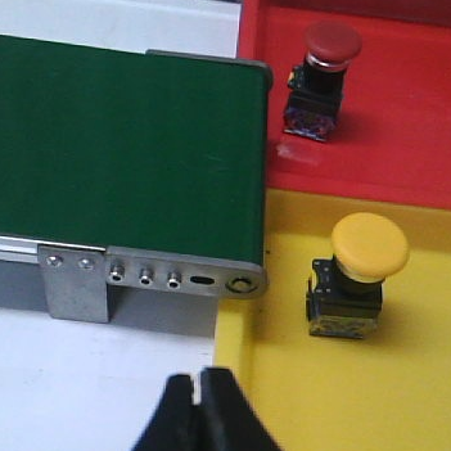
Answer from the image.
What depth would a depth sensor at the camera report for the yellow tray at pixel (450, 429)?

0.336 m.

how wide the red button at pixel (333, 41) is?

0.035 m.

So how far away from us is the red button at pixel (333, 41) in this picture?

0.403 m.

